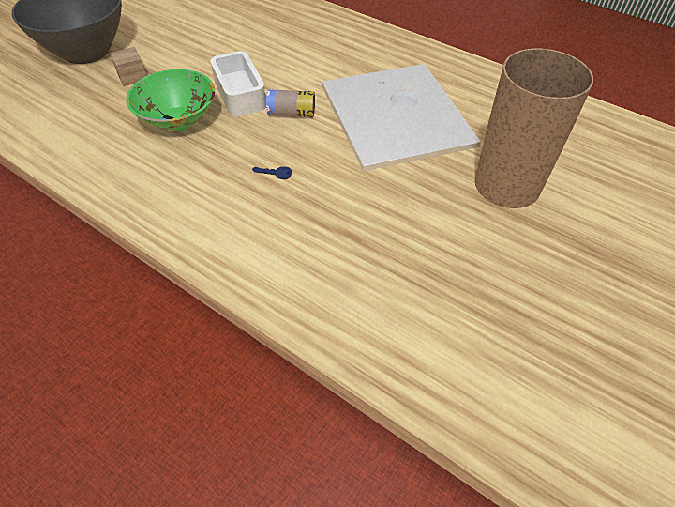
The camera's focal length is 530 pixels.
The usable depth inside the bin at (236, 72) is 1.0 in.
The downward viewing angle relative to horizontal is 52°.
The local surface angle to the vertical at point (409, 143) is 90°.
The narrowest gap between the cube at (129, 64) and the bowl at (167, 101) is 2.2 in.
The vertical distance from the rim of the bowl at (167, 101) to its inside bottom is 1.4 in.
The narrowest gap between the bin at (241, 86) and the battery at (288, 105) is 0.2 in.
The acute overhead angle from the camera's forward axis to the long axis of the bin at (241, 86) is 23°.
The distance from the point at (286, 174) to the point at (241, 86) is 7.4 in.
